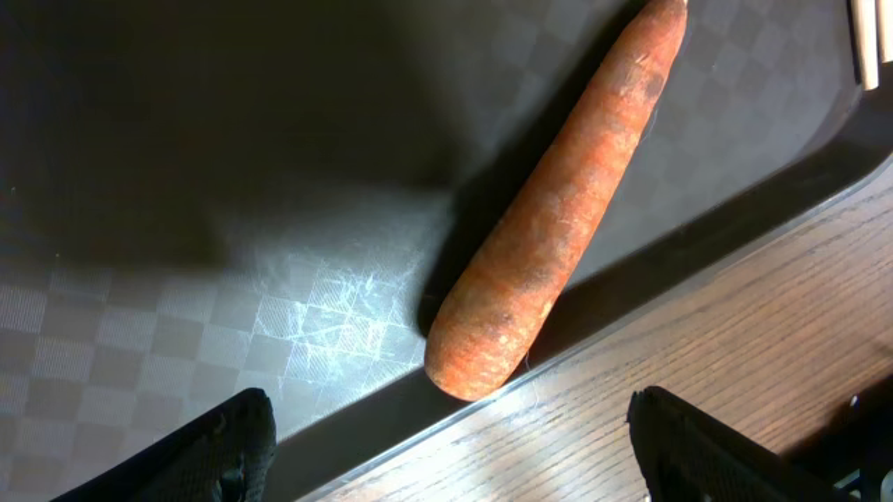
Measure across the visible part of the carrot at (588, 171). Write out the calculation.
Physical span ≈ 12.6 cm
Edge pixels: (443, 391), (685, 25)
Span in pixels = √((685 − 443)² + (391 − 25)²) = 439 px
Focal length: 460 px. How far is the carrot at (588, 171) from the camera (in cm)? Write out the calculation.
Depth = focal length × physical span ÷ span in pixels = 460 × 12.6 ÷ 439 = 13.2 cm
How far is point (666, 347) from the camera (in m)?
0.187
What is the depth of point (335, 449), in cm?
14.3
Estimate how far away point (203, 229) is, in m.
0.120
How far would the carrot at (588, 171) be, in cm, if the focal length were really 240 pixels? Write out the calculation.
Depth = focal length × physical span ÷ span in pixels = 240 × 12.6 ÷ 439 = 6.9 cm
